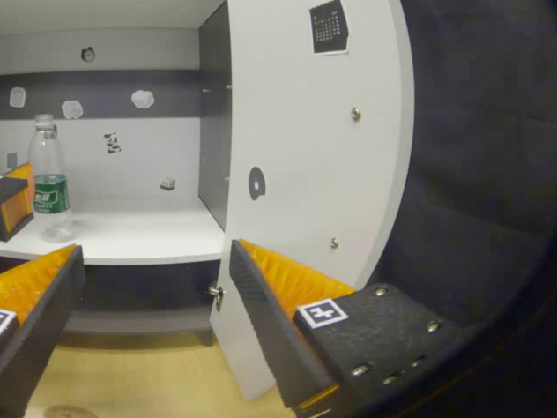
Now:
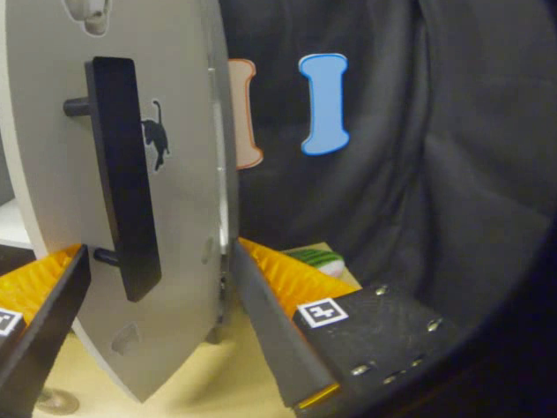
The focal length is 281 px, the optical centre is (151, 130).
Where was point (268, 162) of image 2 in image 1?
hidden
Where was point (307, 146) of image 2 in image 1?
hidden
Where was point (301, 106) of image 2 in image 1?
hidden
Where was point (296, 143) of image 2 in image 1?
hidden
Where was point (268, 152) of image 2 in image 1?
hidden
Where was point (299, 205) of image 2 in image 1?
hidden
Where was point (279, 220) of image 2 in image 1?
hidden
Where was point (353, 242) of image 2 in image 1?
hidden
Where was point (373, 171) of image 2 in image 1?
hidden
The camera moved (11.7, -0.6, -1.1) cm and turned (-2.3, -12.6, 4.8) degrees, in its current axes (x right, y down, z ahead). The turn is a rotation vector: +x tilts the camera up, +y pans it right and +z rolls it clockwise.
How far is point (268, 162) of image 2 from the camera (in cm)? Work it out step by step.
In image 1: hidden, so can't triangulate
Depth by eye ≈ 69.0 cm
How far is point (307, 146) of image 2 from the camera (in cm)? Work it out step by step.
In image 1: hidden, so can't triangulate
Depth by eye ≈ 66.1 cm
